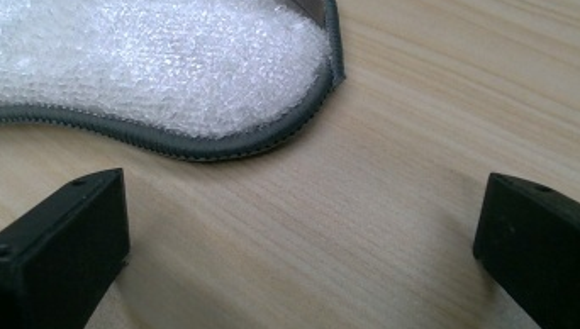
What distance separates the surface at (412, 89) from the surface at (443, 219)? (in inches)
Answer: 1.8
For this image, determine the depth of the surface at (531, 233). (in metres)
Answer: 0.073
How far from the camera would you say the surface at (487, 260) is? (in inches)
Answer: 3.7
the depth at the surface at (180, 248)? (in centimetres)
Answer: 9.7
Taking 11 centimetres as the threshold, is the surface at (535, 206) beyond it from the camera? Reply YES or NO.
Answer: NO
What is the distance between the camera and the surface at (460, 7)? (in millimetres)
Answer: 143
